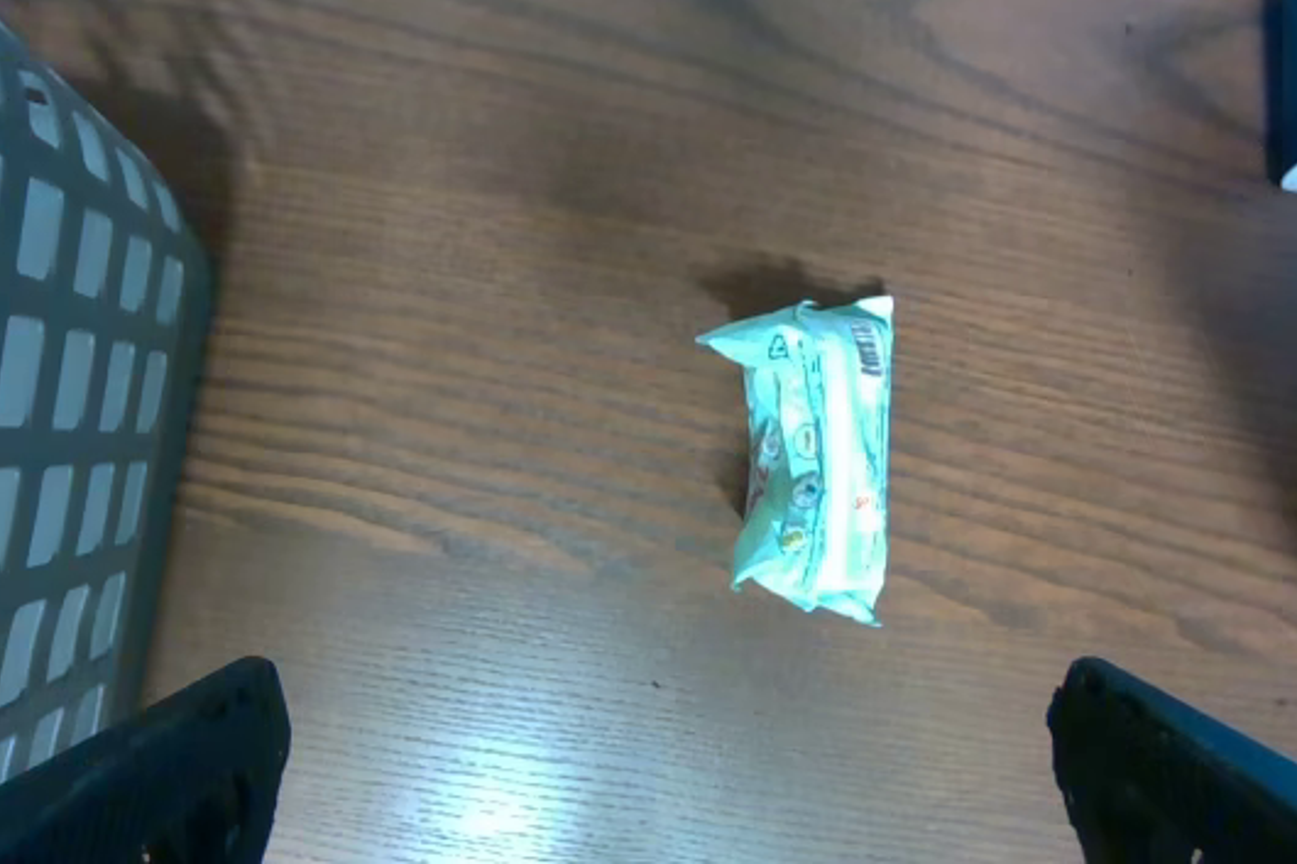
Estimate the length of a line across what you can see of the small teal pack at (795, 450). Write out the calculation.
Actual size ≈ 10.7 cm
Edge pixels: (795, 307), (795, 603)
Size in the image = 603 - 307 = 296 px
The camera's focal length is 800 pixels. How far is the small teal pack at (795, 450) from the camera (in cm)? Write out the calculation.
Distance from the camera = focal length · actual size / size in the image = 800 · 10.7 / 296 = 28.9 cm
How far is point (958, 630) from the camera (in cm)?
32.1
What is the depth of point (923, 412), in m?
0.325
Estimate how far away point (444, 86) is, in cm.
32.2
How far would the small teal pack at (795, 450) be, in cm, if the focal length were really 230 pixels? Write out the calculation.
Distance from the camera = focal length · actual size / size in the image = 230 · 10.7 / 296 = 8.3 cm
